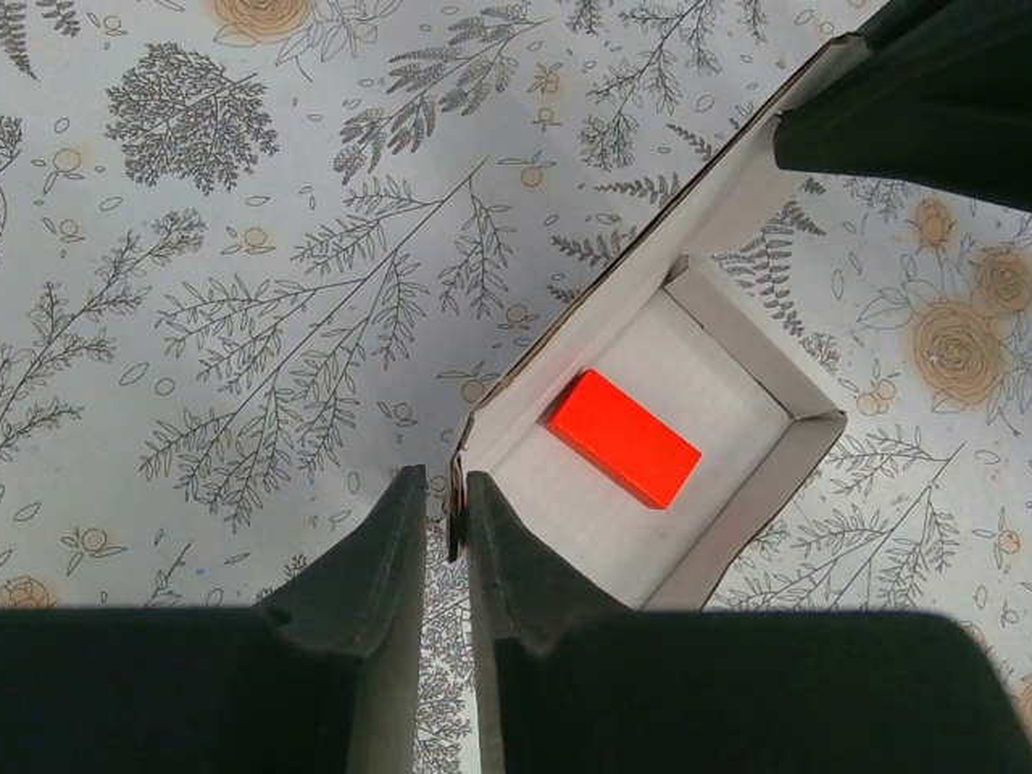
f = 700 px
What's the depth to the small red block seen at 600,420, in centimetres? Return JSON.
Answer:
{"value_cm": 24.1}
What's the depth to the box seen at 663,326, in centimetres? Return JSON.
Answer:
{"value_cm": 26.6}
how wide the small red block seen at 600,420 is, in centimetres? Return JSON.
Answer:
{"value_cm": 2.6}
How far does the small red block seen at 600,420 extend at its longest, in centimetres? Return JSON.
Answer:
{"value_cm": 5.1}
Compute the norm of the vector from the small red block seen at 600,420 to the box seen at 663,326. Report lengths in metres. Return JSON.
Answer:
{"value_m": 0.052}
